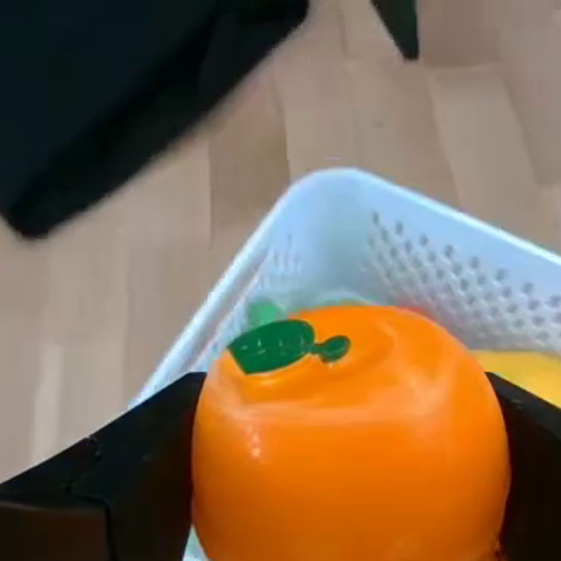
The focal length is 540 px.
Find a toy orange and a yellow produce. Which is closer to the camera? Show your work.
Toy orange: pixel (351, 450), depth ≈ 6.9 cm
Yellow produce: pixel (543, 374), depth ≈ 21.2 cm
Compare the depths: 6.9 < 21.2
Closer: toy orange
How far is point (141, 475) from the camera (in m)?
0.066
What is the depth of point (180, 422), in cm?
8.0
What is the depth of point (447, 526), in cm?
7.0
